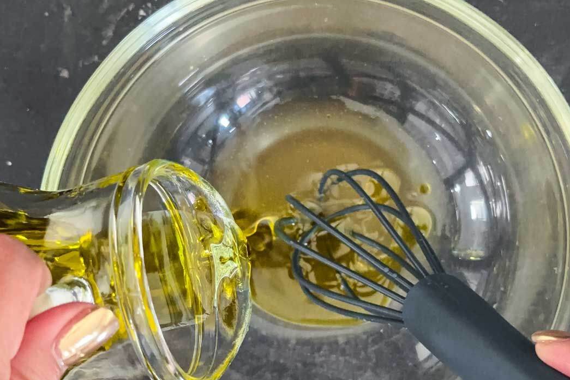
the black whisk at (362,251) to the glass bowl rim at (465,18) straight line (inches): 3.6
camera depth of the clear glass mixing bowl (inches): 16.4
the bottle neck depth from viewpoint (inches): 14.2
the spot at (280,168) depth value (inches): 16.6
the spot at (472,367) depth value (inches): 13.2
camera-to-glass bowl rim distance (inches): 15.4
